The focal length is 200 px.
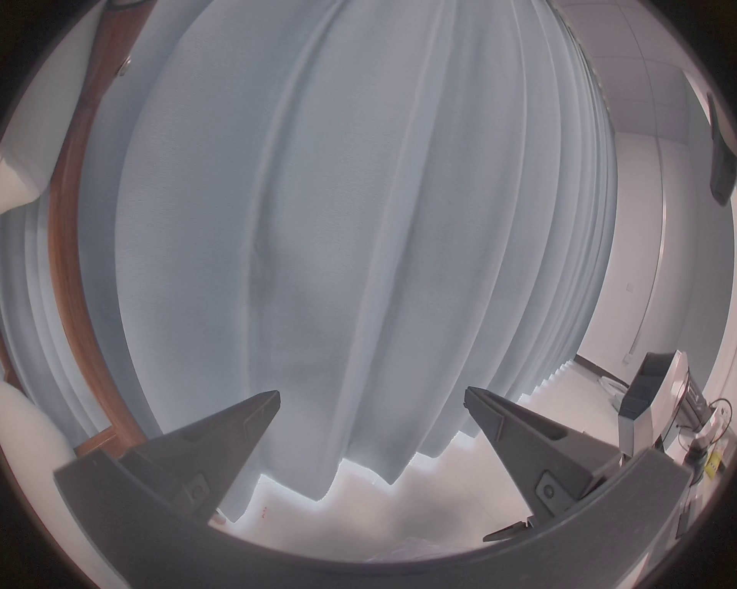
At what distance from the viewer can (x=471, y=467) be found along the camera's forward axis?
47.8 cm

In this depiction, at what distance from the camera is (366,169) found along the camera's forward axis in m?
0.165

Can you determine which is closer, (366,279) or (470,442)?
(366,279)

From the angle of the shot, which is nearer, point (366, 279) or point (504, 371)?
point (366, 279)

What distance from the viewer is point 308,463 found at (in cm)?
28.2

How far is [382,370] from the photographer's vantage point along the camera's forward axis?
0.364 metres

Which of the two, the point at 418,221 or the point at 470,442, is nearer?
the point at 418,221

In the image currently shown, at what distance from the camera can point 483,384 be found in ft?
1.338

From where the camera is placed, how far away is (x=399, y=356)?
346 mm

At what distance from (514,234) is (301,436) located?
0.533 m

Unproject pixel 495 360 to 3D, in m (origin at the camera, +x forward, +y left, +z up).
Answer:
(0.389, -0.286, -0.148)

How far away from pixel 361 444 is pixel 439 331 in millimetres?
353

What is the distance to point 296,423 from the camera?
26.6 cm

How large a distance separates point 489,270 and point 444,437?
0.482 metres

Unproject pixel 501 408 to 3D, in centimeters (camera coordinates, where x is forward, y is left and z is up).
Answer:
(6.4, -5.3, -4.5)

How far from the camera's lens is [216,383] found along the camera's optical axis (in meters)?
0.192

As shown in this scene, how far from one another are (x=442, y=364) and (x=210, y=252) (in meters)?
0.352

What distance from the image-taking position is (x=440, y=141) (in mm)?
246

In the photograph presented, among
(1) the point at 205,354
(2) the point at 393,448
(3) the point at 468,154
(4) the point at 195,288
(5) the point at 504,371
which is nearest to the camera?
(4) the point at 195,288

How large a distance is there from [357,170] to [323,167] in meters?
0.035

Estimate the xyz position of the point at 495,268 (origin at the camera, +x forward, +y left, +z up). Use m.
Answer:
(0.261, -0.186, 0.038)

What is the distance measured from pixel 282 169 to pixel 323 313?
160 millimetres

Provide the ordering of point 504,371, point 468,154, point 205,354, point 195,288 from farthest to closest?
1. point 504,371
2. point 468,154
3. point 205,354
4. point 195,288
